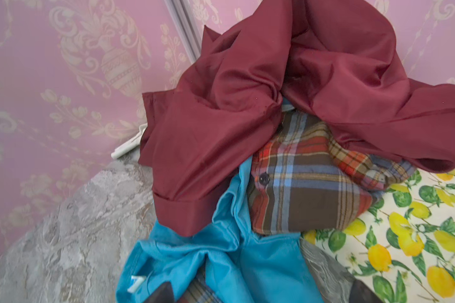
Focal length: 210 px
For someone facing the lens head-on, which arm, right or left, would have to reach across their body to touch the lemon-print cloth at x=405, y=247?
right
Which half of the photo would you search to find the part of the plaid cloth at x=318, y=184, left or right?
right
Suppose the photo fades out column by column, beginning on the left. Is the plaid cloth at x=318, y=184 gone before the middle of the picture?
no
